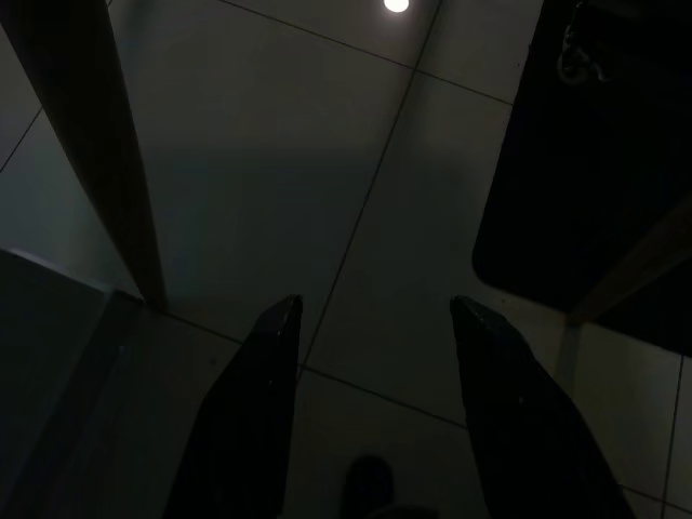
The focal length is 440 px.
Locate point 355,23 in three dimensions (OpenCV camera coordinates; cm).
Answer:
(1.0, -47.0, 87.8)

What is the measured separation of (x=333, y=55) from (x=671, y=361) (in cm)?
81.9

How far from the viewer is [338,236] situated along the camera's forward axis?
0.75 m

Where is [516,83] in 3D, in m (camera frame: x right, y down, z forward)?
(0.325, -0.341, 0.860)

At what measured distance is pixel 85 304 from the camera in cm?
55.3

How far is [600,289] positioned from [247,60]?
0.73 meters

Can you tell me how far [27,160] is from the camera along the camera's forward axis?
75.8 cm

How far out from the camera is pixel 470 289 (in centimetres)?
74.2

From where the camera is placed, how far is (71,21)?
0.690 ft

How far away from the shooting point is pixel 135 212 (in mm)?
383

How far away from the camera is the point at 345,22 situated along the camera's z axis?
87.7cm

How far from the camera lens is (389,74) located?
2.795 feet

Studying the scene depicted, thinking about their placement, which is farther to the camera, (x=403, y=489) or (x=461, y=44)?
(x=461, y=44)

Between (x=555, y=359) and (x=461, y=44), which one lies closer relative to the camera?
(x=555, y=359)

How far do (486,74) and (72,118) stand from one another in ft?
2.60

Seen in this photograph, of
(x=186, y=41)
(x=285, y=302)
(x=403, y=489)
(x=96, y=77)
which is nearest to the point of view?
(x=285, y=302)

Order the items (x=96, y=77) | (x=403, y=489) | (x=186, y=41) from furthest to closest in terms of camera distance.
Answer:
(x=186, y=41) > (x=403, y=489) > (x=96, y=77)

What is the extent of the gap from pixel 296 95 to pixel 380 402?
0.57 m

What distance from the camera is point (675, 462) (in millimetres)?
703

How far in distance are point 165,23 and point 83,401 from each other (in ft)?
2.27

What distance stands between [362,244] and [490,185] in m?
0.26

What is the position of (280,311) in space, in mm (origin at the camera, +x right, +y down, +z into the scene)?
(-15, 12, 98)

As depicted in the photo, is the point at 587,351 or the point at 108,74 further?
the point at 587,351
